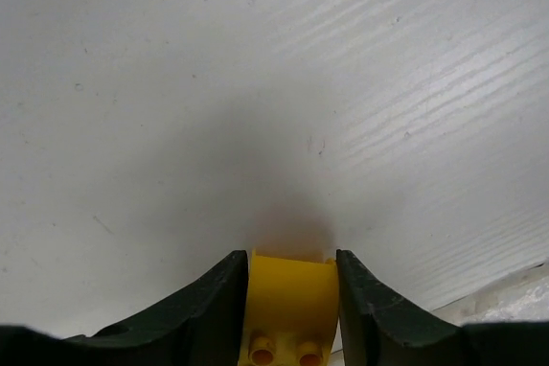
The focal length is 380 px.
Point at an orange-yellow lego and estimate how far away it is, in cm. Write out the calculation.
Location: (287, 336)
Endpoints: (243, 324), (334, 334)
Apparent size = √((334 - 243)² + (334 - 324)²) = 92 px
Real size ≈ 3.1 cm
Depth = focal length × real size / apparent size = 380 × 3.1 / 92 = 12.8 cm
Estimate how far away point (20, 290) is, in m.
0.156
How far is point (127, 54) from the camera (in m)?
0.117
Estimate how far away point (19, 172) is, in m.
0.133
